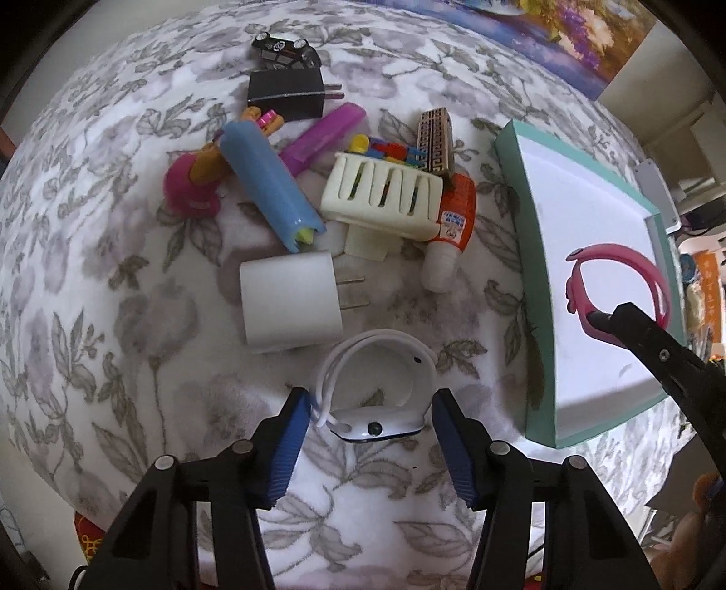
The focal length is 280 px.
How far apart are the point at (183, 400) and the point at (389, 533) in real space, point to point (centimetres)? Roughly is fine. 14 cm
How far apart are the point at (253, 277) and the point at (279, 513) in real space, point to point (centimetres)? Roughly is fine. 13 cm
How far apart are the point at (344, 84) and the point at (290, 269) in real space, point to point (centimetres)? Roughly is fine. 17 cm
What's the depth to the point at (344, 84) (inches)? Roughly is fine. 6 in
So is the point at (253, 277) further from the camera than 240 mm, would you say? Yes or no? no
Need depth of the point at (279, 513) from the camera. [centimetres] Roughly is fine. 12 cm
